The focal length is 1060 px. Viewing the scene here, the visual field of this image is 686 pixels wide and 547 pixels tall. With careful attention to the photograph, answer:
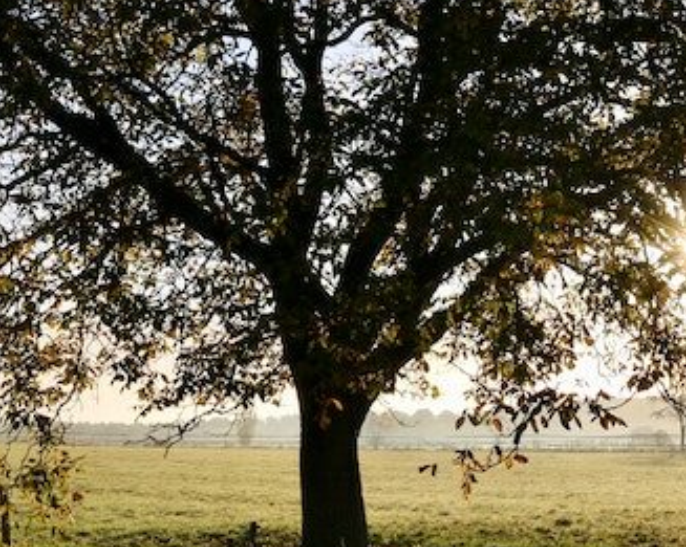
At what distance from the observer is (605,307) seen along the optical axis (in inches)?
446

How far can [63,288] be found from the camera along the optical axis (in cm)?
1419

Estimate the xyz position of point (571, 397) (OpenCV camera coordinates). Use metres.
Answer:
(2.05, 1.11, 9.50)

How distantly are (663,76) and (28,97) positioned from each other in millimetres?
7505

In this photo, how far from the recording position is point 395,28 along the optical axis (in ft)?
43.6

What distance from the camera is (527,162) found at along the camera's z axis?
359 inches

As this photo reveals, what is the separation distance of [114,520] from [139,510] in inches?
152

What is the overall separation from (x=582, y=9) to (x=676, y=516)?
80.0 ft

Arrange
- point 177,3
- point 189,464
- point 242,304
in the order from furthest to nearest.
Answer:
1. point 189,464
2. point 242,304
3. point 177,3

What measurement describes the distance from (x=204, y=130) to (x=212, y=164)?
182 cm

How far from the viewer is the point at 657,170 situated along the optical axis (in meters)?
9.59

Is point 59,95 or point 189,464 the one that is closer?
point 59,95

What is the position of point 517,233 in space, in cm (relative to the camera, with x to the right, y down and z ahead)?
(145, -33, 877)

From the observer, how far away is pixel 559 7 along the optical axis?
13360 mm

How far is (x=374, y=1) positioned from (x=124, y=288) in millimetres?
4821

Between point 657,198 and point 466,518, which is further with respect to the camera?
point 466,518

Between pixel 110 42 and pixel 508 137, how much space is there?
615 cm

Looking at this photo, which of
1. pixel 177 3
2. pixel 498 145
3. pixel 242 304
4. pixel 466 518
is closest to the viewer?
pixel 498 145

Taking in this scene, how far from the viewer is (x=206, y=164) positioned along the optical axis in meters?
13.2

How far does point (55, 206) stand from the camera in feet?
50.0

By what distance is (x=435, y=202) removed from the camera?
10.5 metres

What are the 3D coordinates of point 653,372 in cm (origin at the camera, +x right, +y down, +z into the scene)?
(322, 104, 1089)

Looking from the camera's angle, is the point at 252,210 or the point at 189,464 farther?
the point at 189,464
